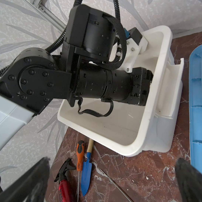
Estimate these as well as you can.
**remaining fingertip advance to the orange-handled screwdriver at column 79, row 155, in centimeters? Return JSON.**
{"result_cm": 26.7}

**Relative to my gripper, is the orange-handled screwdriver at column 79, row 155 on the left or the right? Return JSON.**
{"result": "left"}

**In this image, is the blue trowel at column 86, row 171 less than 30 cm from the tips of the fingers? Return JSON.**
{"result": false}

